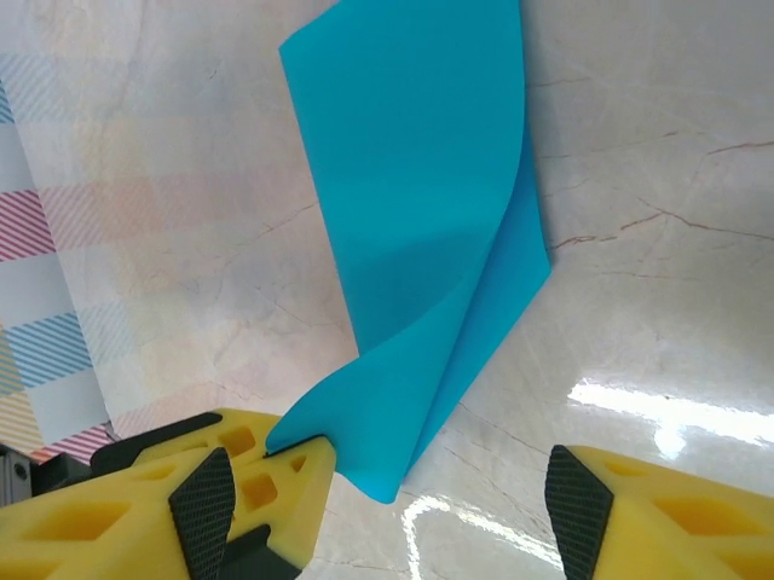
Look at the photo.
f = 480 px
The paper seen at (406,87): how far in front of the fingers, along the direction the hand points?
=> 0.094 m
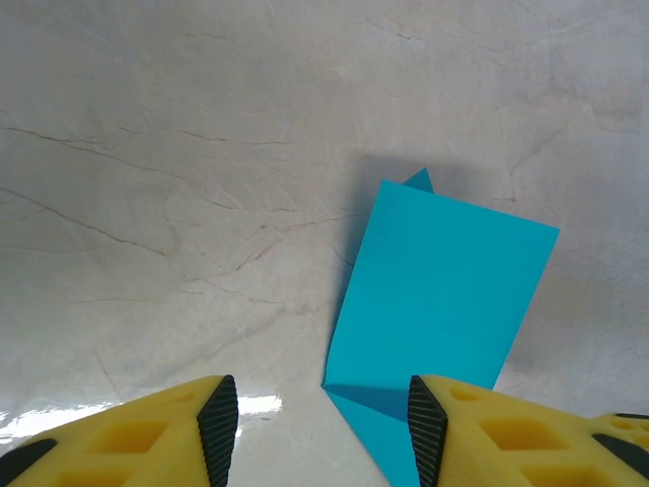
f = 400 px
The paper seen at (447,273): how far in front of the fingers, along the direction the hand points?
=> 0.086 m
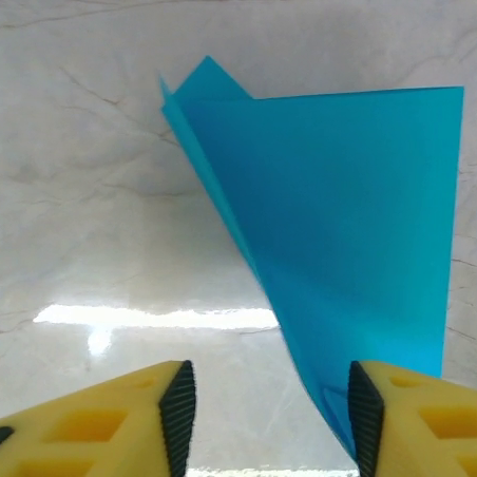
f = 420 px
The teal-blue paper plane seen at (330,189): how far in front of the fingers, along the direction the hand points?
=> 0.050 m
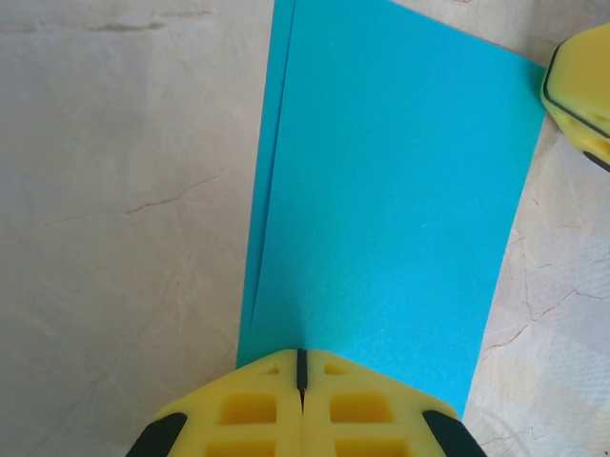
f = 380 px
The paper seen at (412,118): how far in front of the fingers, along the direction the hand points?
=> 0.024 m
